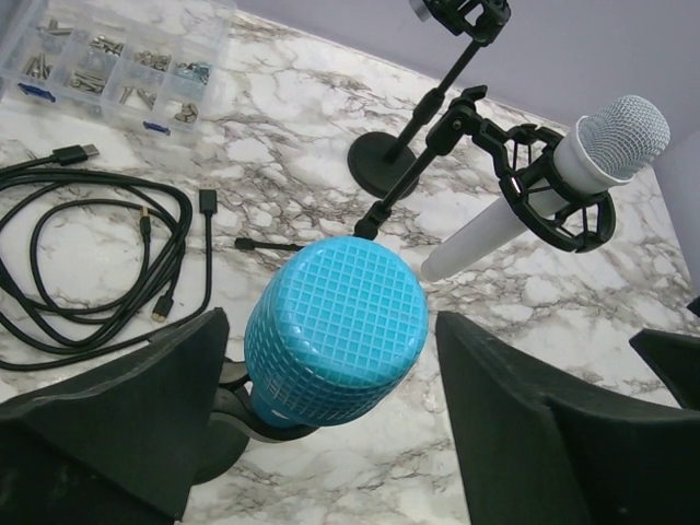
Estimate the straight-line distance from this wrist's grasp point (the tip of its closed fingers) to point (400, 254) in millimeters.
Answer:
433

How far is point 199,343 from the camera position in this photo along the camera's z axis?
0.396 ft

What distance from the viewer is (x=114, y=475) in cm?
7.7

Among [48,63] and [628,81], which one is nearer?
[48,63]

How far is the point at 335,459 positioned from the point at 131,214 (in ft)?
1.11

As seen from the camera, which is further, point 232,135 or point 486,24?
point 232,135

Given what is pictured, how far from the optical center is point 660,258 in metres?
0.80

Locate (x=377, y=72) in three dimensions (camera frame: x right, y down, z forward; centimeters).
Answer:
(4.1, -32.0, 70.1)

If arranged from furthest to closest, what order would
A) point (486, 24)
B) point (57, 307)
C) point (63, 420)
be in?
point (57, 307)
point (486, 24)
point (63, 420)

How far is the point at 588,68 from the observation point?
0.74 metres

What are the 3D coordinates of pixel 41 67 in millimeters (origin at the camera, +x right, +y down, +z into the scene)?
(-338, -217, 458)

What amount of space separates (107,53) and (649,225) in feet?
3.08

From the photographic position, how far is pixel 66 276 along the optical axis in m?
0.41

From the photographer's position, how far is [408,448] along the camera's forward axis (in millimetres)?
474

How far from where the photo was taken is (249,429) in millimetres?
216

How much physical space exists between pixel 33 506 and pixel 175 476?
46 mm

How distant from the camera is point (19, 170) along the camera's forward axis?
42.4cm

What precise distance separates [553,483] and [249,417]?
0.569ft

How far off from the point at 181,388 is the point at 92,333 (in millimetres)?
358

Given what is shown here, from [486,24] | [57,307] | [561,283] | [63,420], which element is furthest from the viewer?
[561,283]

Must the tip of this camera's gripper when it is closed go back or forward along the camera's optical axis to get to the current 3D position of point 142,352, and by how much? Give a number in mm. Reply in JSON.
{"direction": "back", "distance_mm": 46}

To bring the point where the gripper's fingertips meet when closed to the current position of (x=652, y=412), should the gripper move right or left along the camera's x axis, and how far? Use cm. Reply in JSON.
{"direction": "right", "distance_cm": 4.9}

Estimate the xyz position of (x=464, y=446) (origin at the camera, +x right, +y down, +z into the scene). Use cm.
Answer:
(3.0, 4.9, 11.5)

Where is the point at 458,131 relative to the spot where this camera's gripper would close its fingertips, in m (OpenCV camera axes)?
(0.077, -0.109, 0.135)

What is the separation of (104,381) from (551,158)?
10.89 inches

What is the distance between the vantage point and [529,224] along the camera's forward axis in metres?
0.27

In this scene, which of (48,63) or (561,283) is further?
(561,283)
